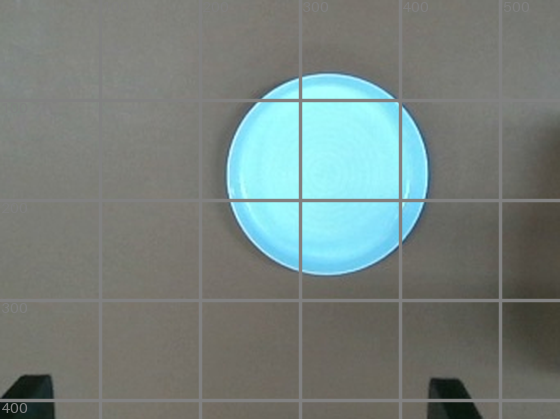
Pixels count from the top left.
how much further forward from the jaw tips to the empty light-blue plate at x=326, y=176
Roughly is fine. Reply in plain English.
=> Projected onto the approach axis, the distance from the fingertips to the empty light-blue plate at x=326, y=176 comes to 17 inches.
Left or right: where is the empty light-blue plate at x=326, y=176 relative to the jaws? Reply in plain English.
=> The side of the gripper that the empty light-blue plate at x=326, y=176 is on is the right.
